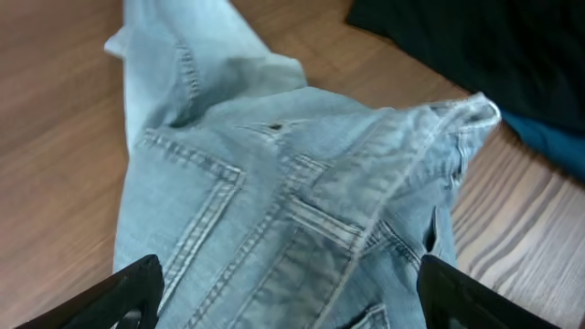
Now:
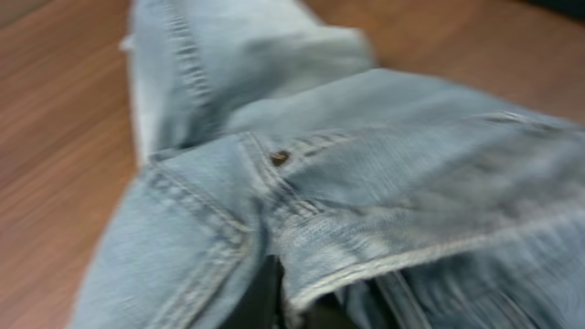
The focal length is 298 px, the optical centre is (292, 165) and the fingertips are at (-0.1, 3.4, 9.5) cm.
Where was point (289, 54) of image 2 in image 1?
[254, 70]
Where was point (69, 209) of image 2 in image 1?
[63, 179]
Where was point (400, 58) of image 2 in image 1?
[322, 81]
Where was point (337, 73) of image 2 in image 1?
[283, 87]
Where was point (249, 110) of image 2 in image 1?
[223, 106]
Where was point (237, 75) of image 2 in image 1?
[218, 80]
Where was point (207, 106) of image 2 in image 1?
[194, 100]
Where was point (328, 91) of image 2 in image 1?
[279, 98]
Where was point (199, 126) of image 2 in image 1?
[184, 114]
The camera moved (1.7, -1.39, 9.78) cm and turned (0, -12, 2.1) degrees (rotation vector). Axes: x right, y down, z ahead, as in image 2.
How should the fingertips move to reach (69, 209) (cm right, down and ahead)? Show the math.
Match in image 1: (63, 179)
Lens distortion: small
Without the rotation = (63, 179) rotated by (0, 12, -2.1) degrees = (150, 184)
Parallax in x = 150 - 69 = 81 px
Pixels from centre = 150 - 292 = -142 px
Depth = (focal length × move right - pixels from centre × move ahead) / parallax = (298 × 1.7 - (-142) × 9.78) / 81 = (506.6 - (-1388.76)) / 81 = 1895.36 / 81 = 23.4 cm
Right of the camera ≈ -17.7 cm
Down from the camera ≈ 3.5 cm
Offset = (right, down, depth) - fingertips = (-17.7, 3.5, 23.4) - (-0.1, 3.4, 9.5) = (-17.6, 0.1, 13.9) cm
Is that point where the fingertips would close? no
